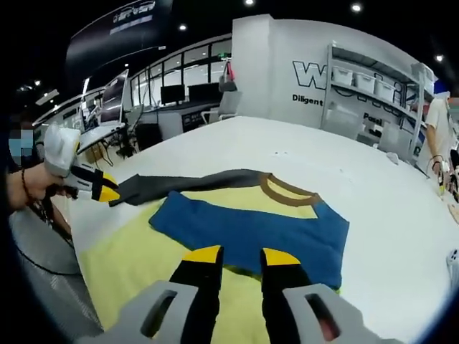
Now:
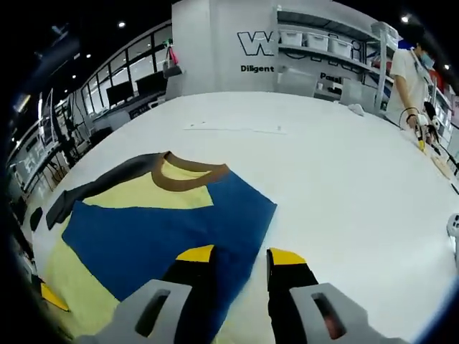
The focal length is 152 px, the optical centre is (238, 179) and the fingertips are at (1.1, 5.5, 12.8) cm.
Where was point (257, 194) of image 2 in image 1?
[339, 218]
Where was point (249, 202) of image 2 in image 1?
[336, 222]
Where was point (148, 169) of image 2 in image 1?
[257, 183]
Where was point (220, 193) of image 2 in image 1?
[321, 213]
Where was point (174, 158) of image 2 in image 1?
[277, 179]
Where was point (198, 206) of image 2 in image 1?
[308, 218]
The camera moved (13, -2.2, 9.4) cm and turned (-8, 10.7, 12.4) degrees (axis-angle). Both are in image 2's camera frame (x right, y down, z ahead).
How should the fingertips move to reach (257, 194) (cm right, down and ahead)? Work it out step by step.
Same point in image 1: (339, 218)
Lens distortion: too large to triangulate
Estimated depth ~ 17.8 cm
Right of the camera = (x - centre x) * depth / focal length = (257 - 238) * 17.8 / 152 = 2.2 cm
Down from the camera = (y - centre y) * depth / focal length = (194 - 179) * 17.8 / 152 = 1.8 cm
From the fingertips = (right, down, depth) - fingertips = (2.2, 1.8, 17.8) - (1.1, 5.5, 12.8) = (1.1, -3.7, 5.0) cm
Is that point where the fingertips would close? no
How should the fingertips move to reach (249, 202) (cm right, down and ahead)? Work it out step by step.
Same point in image 1: (336, 222)
Lens distortion: too large to triangulate
Estimated depth ~ 17.0 cm
Right of the camera = (x - centre x) * depth / focal length = (249 - 238) * 17.0 / 152 = 1.2 cm
Down from the camera = (y - centre y) * depth / focal length = (202 - 179) * 17.0 / 152 = 2.6 cm
From the fingertips = (right, down, depth) - fingertips = (1.2, 2.6, 17.0) - (1.1, 5.5, 12.8) = (0.1, -2.9, 4.2) cm
Is that point where the fingertips would close? no
